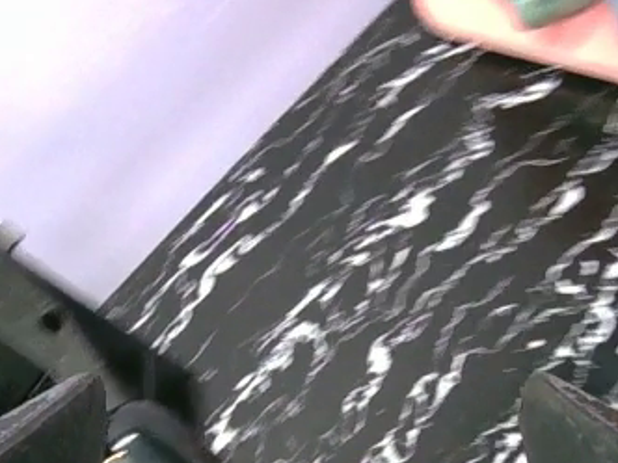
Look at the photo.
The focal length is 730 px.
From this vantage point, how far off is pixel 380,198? 66.2 cm.
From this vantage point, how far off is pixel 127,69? 74.2 cm.
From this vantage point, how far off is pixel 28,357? 25.5 cm.
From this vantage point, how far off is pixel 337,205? 68.5 cm.
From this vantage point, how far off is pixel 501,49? 67.2 cm.
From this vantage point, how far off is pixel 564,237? 54.3 cm.
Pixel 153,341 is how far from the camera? 71.1 cm.
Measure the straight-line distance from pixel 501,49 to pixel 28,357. 54.0 cm.
